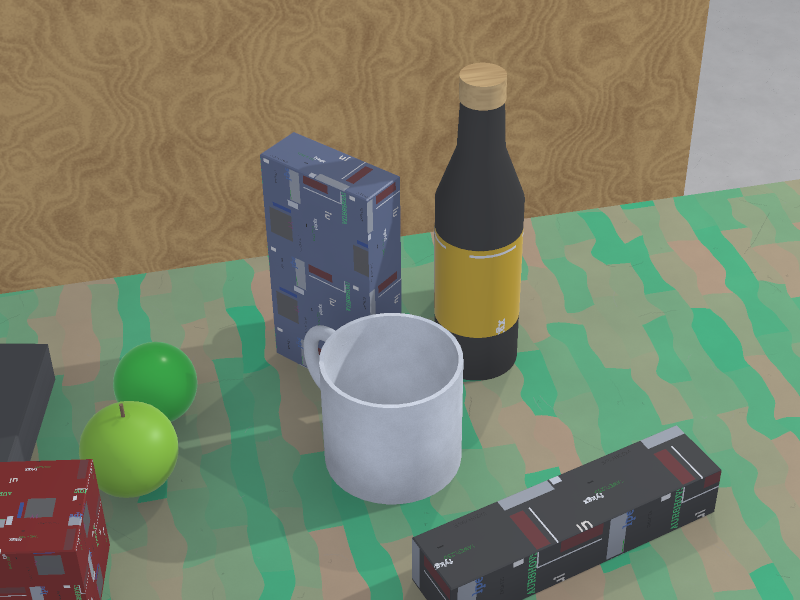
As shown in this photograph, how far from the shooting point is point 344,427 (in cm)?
92.0

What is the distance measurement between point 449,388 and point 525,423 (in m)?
0.115

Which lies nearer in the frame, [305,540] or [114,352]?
[305,540]

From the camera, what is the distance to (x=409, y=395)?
100.6cm

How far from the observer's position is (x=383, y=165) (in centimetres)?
146.7

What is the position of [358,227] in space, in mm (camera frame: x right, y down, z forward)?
(-26, -46, 933)

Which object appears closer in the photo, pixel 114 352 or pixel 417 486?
pixel 417 486

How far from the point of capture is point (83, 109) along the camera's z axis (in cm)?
135.3

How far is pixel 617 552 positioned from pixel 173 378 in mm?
312

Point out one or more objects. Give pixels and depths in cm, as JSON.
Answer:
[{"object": "box", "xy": [328, 239], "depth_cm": 95.8}, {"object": "mug", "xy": [382, 435], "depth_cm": 90.9}]

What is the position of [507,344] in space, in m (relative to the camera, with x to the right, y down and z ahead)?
(0.076, 0.031, 1.030)

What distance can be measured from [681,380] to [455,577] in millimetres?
273

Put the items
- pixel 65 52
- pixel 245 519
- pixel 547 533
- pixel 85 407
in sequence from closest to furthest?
1. pixel 547 533
2. pixel 245 519
3. pixel 85 407
4. pixel 65 52

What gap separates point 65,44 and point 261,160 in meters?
0.430

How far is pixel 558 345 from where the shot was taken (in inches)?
42.06

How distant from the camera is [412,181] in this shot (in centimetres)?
148.7

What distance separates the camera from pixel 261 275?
3.731 feet

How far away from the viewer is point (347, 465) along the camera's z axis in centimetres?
94.0
